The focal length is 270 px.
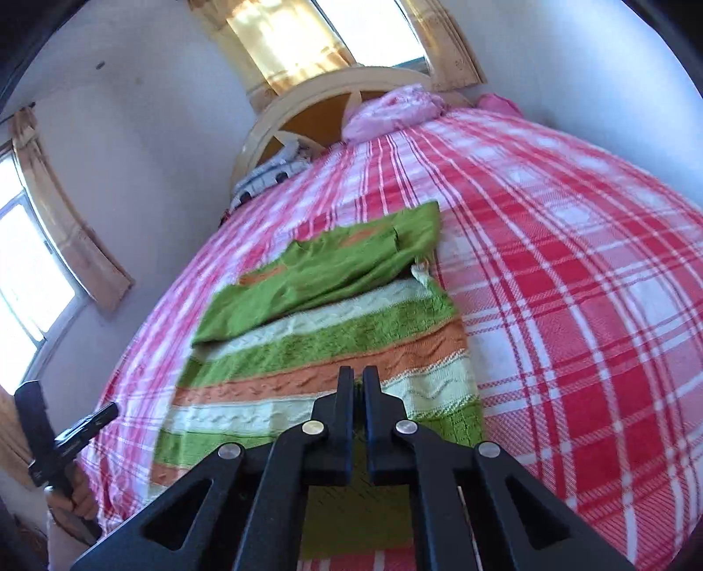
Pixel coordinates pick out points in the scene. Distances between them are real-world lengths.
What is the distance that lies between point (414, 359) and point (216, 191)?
217.4cm

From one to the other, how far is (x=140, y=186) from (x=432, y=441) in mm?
2355

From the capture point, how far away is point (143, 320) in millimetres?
1328

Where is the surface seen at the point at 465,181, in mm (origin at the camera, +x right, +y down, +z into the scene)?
(195, -216, 411)

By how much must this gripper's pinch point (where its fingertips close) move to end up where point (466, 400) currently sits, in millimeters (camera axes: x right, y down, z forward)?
(72, 25, 29)

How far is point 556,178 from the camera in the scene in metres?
0.300

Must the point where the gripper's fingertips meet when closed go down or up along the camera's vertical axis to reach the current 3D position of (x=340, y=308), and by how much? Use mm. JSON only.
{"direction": "up", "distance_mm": 33}

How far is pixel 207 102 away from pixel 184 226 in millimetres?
1014

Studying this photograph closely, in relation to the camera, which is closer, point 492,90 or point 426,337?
point 426,337

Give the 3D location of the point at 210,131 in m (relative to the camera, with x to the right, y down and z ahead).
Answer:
(-1.050, -1.276, 1.499)

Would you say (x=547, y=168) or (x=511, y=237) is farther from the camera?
(x=547, y=168)

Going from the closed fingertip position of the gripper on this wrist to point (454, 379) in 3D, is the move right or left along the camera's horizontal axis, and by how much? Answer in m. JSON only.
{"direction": "right", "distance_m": 0.068}

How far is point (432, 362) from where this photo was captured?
0.193 meters

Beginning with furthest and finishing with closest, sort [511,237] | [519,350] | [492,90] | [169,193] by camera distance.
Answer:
[169,193] → [492,90] → [511,237] → [519,350]

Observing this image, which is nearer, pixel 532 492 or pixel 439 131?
pixel 532 492

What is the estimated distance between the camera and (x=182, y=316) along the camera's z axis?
596 mm

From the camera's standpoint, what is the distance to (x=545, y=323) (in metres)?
0.172

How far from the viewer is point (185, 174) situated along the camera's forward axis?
1710mm

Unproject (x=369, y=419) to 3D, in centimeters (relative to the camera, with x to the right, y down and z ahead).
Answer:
(0.5, 3.8, 8.6)

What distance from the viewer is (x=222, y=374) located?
31.4 cm

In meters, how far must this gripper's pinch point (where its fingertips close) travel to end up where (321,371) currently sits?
0.114

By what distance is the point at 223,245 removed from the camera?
0.932 metres

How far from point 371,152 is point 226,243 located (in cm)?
64.9

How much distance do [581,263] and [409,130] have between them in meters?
1.109

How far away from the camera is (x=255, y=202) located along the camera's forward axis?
4.261ft

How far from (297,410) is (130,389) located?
21.87 inches

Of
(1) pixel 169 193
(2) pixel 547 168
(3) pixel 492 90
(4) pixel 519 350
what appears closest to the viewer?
(4) pixel 519 350
